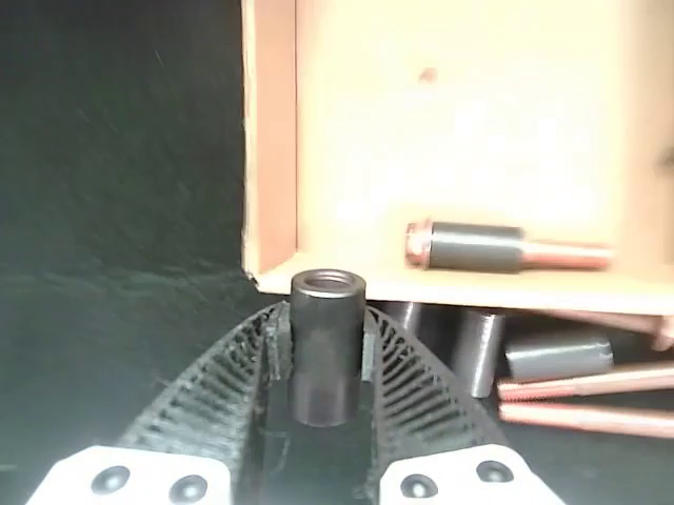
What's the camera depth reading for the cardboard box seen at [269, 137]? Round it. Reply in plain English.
The camera is 19 centimeters from the cardboard box seen at [269, 137].

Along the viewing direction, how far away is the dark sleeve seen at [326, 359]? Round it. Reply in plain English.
Roughly 12 centimeters.

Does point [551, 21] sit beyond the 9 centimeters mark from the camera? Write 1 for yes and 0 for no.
1

